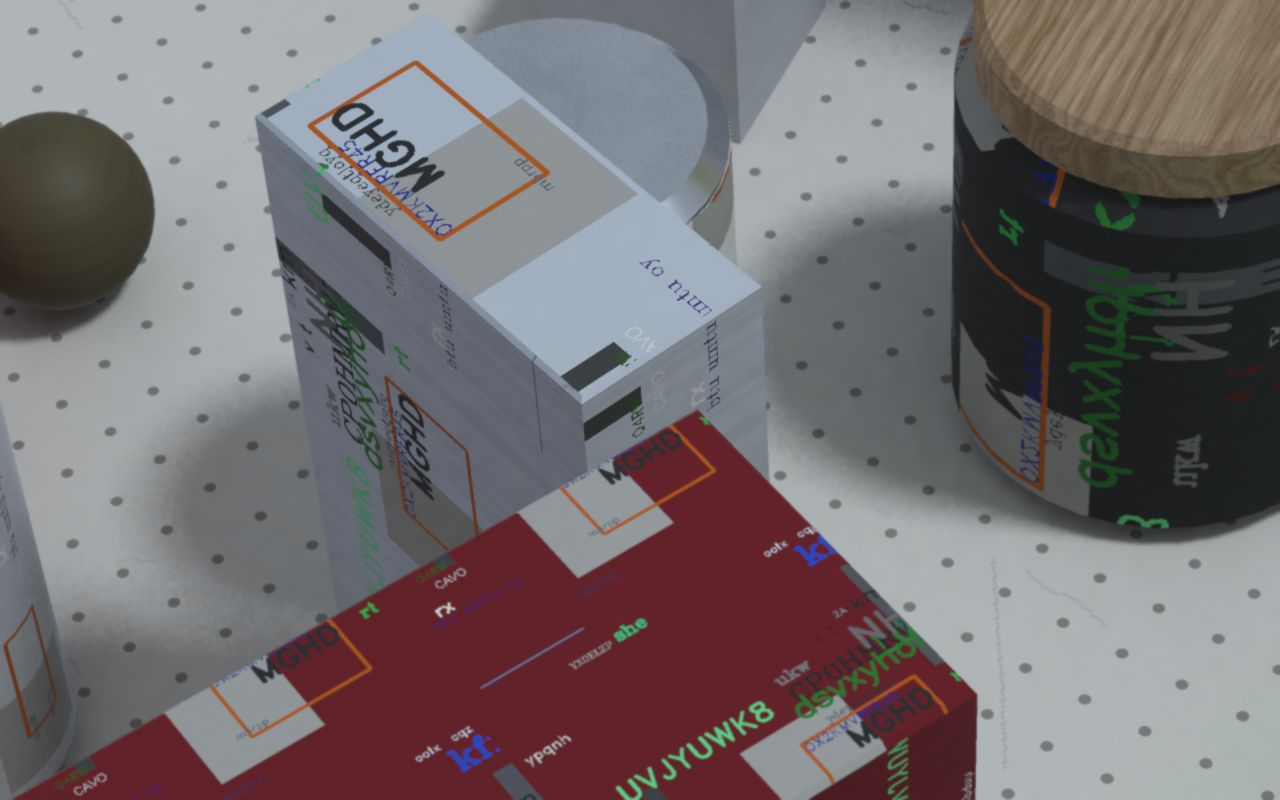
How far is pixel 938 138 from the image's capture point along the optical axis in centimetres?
91.7

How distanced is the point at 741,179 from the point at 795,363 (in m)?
0.06

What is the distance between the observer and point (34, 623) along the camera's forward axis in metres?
0.78

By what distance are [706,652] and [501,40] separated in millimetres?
305

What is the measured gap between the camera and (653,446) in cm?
50.3

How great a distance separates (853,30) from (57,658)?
25.7 cm

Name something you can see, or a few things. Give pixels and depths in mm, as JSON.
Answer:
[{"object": "ball", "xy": [69, 210], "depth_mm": 865}]

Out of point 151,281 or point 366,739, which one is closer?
point 366,739

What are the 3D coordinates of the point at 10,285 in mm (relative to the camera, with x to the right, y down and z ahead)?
(-135, -24, 875)

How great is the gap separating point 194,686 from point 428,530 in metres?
0.13

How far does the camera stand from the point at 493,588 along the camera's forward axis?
49.0 cm

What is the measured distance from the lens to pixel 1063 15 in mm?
780

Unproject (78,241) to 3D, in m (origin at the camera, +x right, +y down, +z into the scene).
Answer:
(-0.119, -0.034, 0.867)

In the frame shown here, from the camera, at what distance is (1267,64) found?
30.27 inches

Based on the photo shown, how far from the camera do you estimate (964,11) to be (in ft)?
3.10

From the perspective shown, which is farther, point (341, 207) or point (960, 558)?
point (960, 558)

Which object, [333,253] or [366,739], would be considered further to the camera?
[333,253]

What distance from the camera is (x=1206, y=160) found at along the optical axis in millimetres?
757
